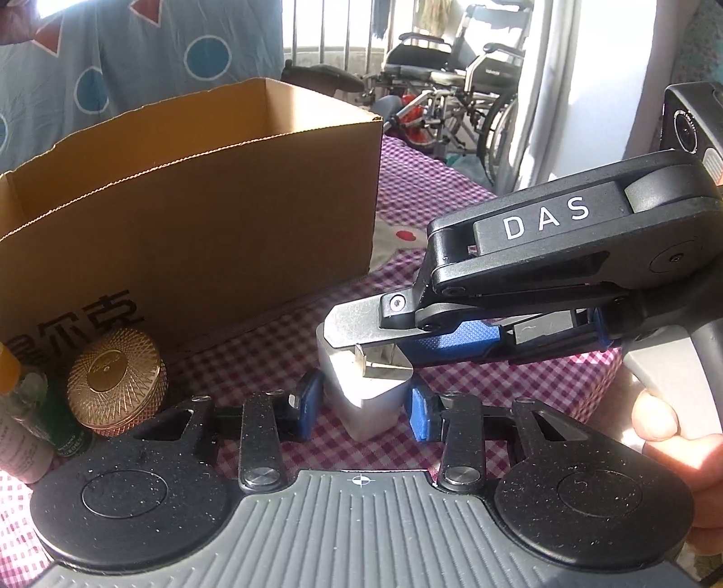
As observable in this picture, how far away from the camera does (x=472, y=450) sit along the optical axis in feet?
0.230

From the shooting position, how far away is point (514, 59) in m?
0.949

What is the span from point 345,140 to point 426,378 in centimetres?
13.0

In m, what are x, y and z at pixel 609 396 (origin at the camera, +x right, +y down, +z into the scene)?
(0.190, 0.076, 0.203)

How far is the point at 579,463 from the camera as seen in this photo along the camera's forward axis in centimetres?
5.7

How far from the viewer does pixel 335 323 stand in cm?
12.2

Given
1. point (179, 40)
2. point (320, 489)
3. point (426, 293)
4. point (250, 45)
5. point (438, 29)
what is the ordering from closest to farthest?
point (320, 489)
point (426, 293)
point (179, 40)
point (250, 45)
point (438, 29)

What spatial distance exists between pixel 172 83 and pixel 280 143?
4.599 ft

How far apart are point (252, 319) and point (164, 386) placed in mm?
77

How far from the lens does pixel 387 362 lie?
0.122 metres

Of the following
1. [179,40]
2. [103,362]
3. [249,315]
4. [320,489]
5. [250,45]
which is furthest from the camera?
[250,45]

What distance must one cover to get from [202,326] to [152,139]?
0.695 feet

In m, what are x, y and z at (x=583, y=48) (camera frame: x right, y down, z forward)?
(0.640, -0.726, 0.620)

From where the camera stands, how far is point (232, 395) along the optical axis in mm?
162

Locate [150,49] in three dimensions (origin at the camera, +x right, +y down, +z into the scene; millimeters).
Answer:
(-835, -977, 856)

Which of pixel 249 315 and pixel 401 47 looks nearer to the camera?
pixel 249 315

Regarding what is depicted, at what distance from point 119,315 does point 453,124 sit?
1.223 metres

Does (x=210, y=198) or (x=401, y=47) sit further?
(x=401, y=47)

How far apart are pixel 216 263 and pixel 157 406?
77mm

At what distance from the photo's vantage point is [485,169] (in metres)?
1.175

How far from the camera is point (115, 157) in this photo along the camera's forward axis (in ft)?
0.786

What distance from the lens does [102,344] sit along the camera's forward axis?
0.417 ft

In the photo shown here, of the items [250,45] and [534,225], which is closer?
[534,225]
